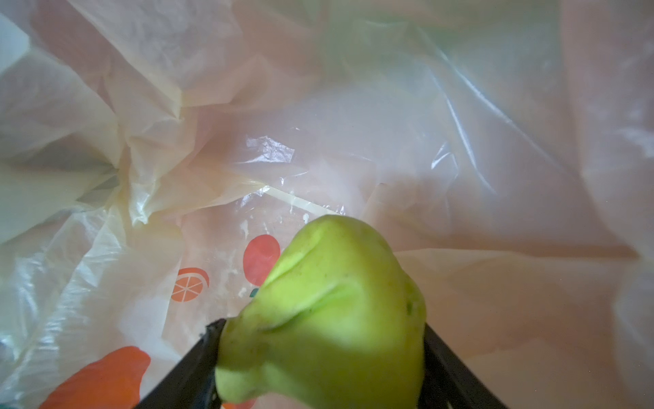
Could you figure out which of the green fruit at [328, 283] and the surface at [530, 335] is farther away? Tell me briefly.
The surface at [530, 335], I'd say.
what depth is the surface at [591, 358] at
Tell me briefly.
117 mm from the camera.
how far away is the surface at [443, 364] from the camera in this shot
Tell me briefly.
Somewhere near 68 mm.
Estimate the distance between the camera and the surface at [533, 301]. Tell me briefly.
Roughly 131 mm from the viewpoint.
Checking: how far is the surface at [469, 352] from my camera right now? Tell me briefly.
Looks like 136 mm.
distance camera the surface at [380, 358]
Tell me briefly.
Looks like 67 mm.
